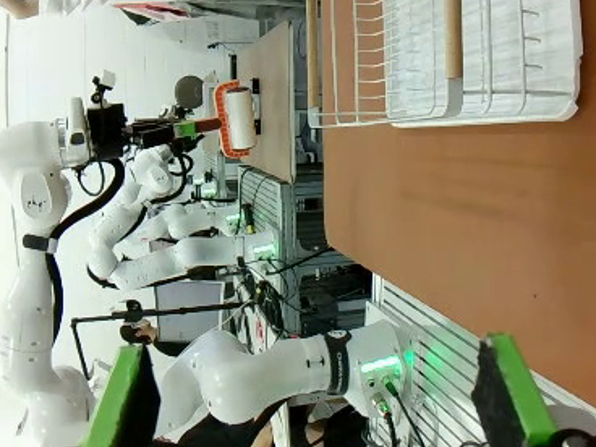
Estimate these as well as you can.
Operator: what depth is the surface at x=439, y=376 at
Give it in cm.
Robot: ~98.7cm
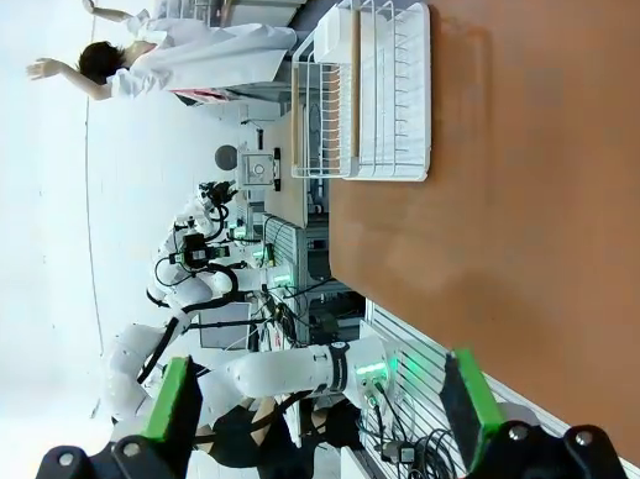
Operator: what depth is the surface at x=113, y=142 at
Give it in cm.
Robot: ~340.1cm
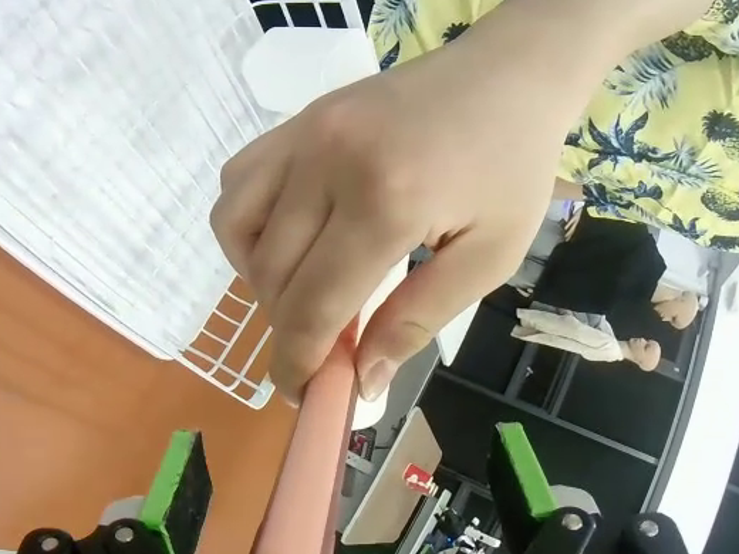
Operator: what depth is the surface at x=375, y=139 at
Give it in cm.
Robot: ~16.7cm
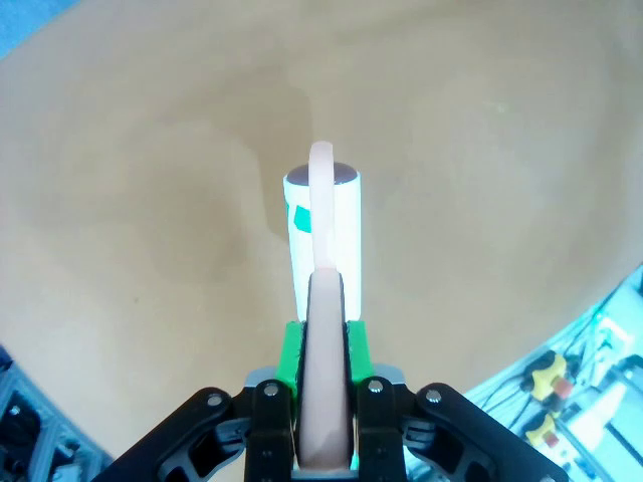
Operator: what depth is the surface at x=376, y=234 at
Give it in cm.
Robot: ~33.0cm
